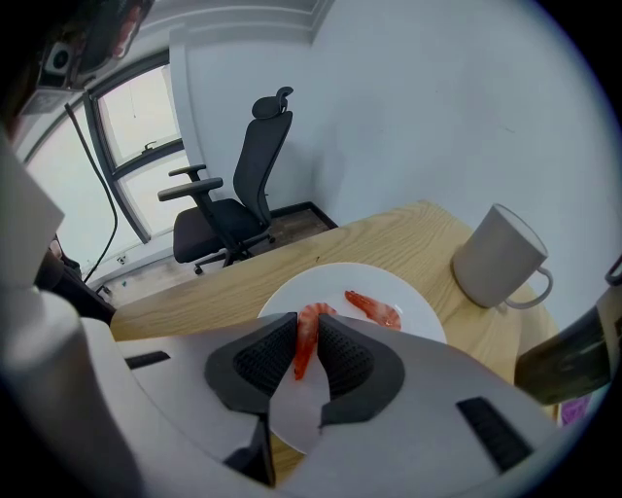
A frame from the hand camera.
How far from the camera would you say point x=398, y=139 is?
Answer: 52.3 cm.
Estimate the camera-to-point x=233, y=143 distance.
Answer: 95.1 cm.
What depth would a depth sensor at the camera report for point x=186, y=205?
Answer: 113.8 cm.
